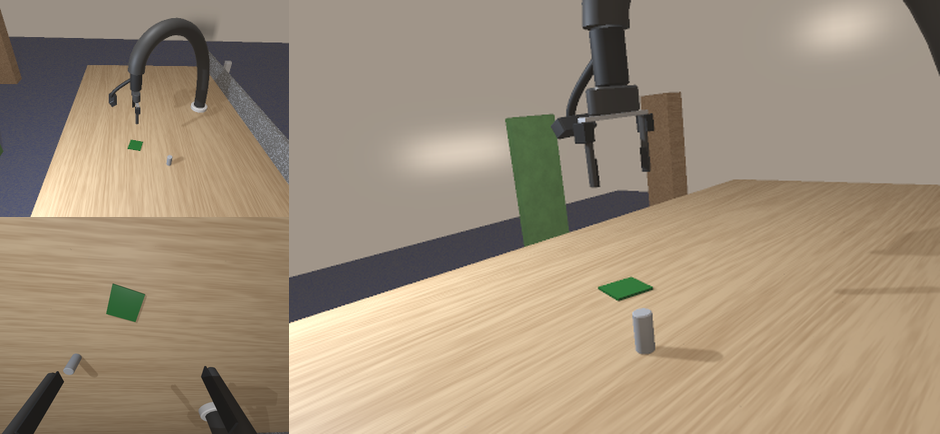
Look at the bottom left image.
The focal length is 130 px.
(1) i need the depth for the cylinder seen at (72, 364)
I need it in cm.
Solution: 25.5 centimeters
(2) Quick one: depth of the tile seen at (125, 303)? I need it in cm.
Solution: 22.3 centimeters
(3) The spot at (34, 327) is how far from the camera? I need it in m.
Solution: 0.244 meters
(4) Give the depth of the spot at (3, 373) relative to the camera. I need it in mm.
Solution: 302 millimeters
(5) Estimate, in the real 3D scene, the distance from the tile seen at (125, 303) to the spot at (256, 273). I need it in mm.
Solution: 228 millimeters
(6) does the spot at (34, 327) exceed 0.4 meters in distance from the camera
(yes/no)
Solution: no
